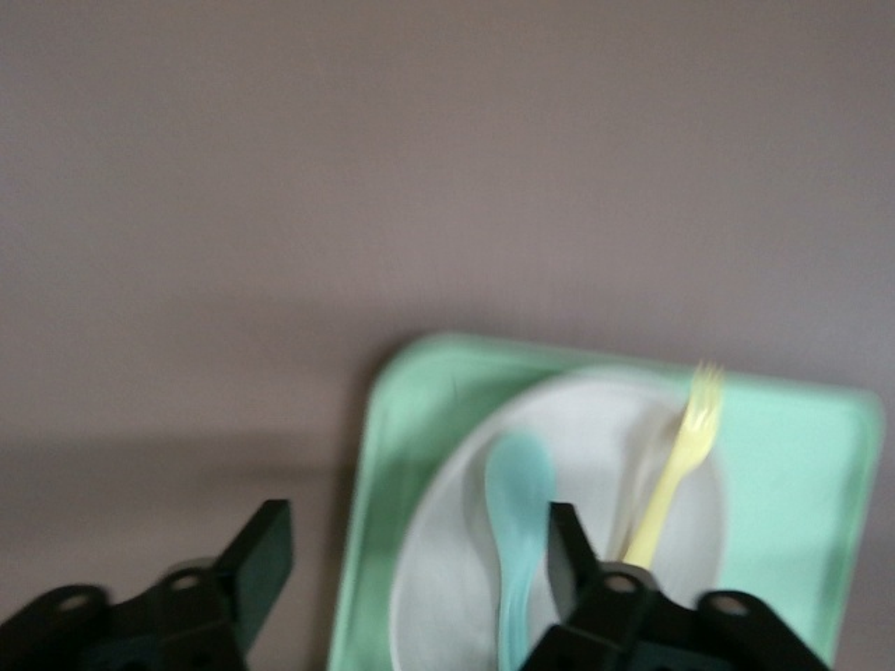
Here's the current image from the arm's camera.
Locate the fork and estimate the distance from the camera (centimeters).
(678, 455), 22.7 cm
